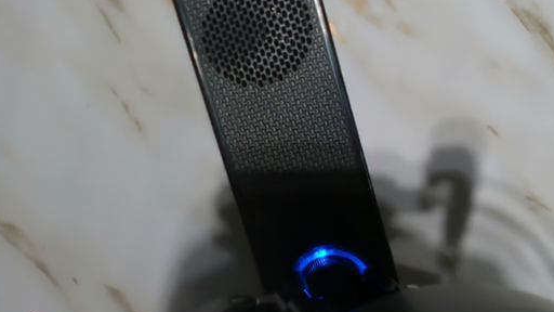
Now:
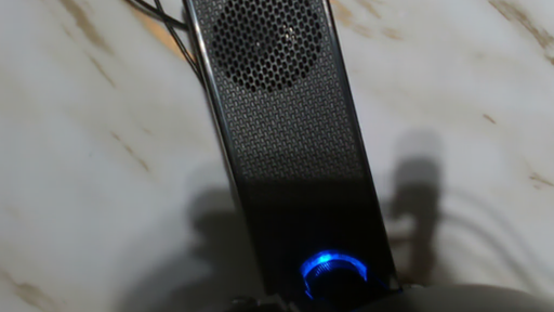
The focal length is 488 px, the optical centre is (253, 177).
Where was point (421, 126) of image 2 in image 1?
[421, 127]
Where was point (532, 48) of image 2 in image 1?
[550, 64]
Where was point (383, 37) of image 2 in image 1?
[396, 31]
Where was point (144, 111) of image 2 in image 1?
[146, 71]
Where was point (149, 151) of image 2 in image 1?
[146, 112]
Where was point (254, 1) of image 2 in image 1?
moved
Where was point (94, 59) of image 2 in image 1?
[104, 13]
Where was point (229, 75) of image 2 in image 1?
moved
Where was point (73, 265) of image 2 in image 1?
[56, 213]
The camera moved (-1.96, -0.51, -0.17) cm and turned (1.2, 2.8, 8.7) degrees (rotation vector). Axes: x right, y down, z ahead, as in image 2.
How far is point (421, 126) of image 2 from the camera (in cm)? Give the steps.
Same point in image 1: (421, 127)
Lens distortion: small
With the camera's turn undone = (421, 127) rotated by (-1.2, -2.8, -8.7) degrees = (386, 115)
Disparity in x = 386 - 421 = -35 px
Pixels from centre = 386 - 253 = 133 px
Depth = (focal length × move right - pixels from centre × move ahead) / disparity = (488 × (-1.96) - 133 × (-0.17)) / (-35) = (-956.48 - (-22.61)) / (-35) = -933.87 / (-35) = 26.7 cm
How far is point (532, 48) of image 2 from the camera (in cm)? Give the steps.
Same point in image 1: (550, 64)
Lens distortion: small
With the camera's turn undone = (550, 64) rotated by (-1.2, -2.8, -8.7) degrees = (498, 37)
Disparity in x = 498 - 532 = -34 px
Pixels from centre = 498 - 253 = 245 px
Depth = (focal length × move right - pixels from centre × move ahead) / disparity = (488 × (-1.96) - 245 × (-0.17)) / (-34) = (-956.48 - (-41.65)) / (-34) = -914.83 / (-34) = 26.9 cm
